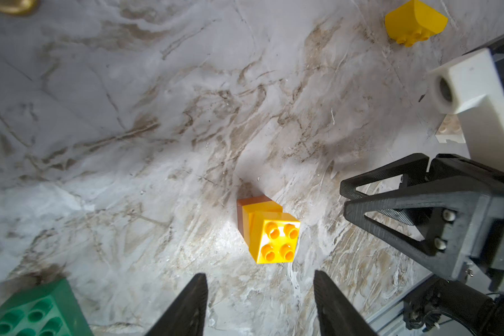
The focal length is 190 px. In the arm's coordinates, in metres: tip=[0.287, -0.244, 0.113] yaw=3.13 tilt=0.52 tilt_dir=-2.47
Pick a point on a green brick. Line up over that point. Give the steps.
Green brick: at (41, 310)
Spot straight below the gripper: (220, 215)
Error right in the image ≈ -0.126 m
Error up in the image ≈ -0.038 m
Image right, in the arm's axes = (cos(yaw), sin(yaw)) = (cos(3.13), sin(3.13)) = (-1.000, 0.012)
Image up, in the arm's axes = (-sin(yaw), cos(yaw)) = (-0.012, -1.000)
Move = error right × image right + error up × image up = -0.126 × (-1.000, 0.012) + (-0.038) × (-0.012, -1.000) = (0.126, 0.036) m
New position = tip + move = (0.287, -0.244) + (0.126, 0.036) = (0.413, -0.208) m
Length of the move = √(0.126² + 0.036²) = 0.131 m
Lined up before the move (within 0.02 m)? 0.131 ≥ 0.02, so no
